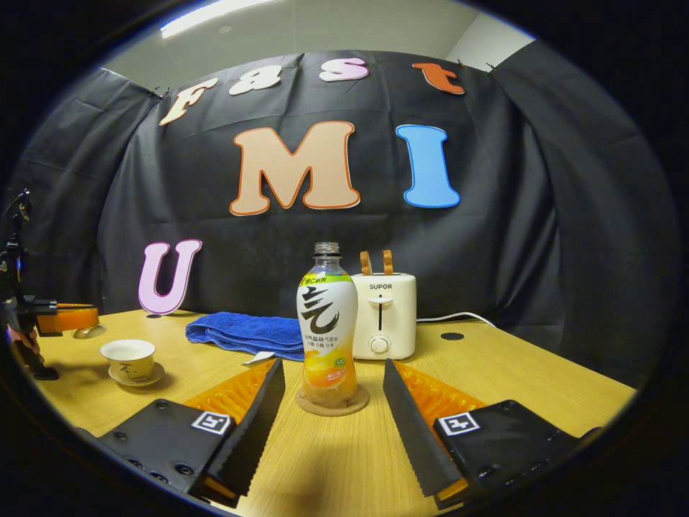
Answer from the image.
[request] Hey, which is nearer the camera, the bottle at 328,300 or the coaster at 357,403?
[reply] the bottle
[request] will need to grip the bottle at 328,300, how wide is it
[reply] about 2.2 inches
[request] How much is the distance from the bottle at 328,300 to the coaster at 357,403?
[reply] about 6.6 inches
